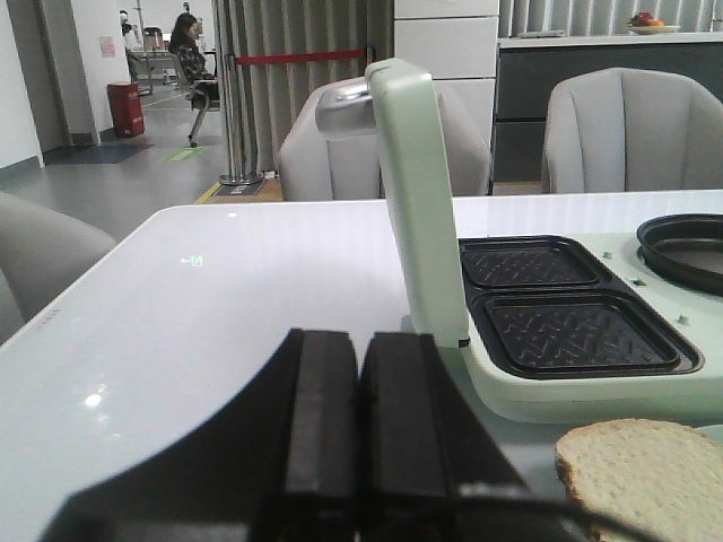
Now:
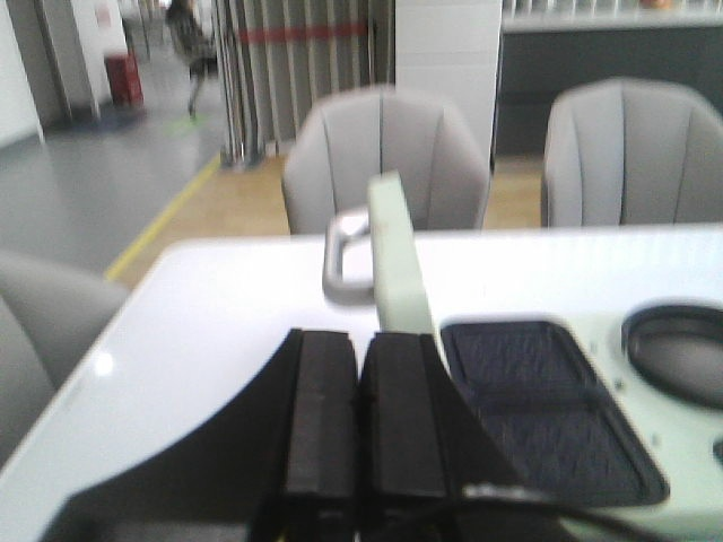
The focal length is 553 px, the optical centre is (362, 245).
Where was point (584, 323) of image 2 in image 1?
[596, 239]
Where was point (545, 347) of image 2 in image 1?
[554, 258]
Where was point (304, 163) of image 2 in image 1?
[301, 144]
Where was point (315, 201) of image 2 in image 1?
[313, 184]
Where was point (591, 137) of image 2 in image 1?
[592, 118]
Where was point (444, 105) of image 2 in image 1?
[443, 88]
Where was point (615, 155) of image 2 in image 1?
[616, 137]
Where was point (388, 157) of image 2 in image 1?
hidden
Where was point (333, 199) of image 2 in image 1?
[331, 184]
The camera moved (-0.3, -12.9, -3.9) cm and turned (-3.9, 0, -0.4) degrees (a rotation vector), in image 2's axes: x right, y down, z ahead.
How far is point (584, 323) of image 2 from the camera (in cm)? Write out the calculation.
Match in image 1: (596, 239)
Lens distortion: small
Corrected for the turn = (596, 239) rotated by (3.9, 0, 0.4) degrees = (597, 203)
Parallax in y = 203 - 323 = -120 px
Pixels from centre = 203 - 245 = -42 px
Depth = (focal length * move down - pixels from centre * move ahead) / parallax = (553 * (-12.9) - (-42) * (-3.9)) / (-120) = (-7133.7 - 163.8) / (-120) = -7297.5 / (-120) = 60.8 cm
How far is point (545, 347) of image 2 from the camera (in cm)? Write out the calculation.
Match in image 1: (554, 258)
Lens distortion: small
Corrected for the turn = (554, 258) rotated by (3.9, 0, 0.4) degrees = (554, 222)
Parallax in y = 222 - 347 = -125 px
Pixels from centre = 222 - 245 = -23 px
Depth = (focal length * move down - pixels from centre * move ahead) / parallax = (553 * (-12.9) - (-23) * (-3.9)) / (-125) = (-7133.7 - 89.7) / (-125) = -7223.4 / (-125) = 57.8 cm
